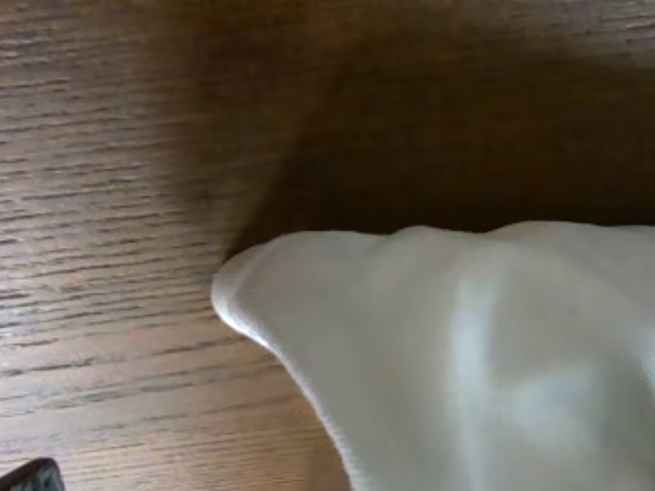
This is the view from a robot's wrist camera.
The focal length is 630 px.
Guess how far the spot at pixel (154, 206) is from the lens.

11.0 cm

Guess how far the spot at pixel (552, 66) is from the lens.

9.8 cm

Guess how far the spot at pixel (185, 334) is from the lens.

12.9 cm

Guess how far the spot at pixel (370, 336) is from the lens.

9.1 cm

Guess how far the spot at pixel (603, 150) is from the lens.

10.8 cm

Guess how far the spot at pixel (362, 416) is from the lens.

8.8 cm

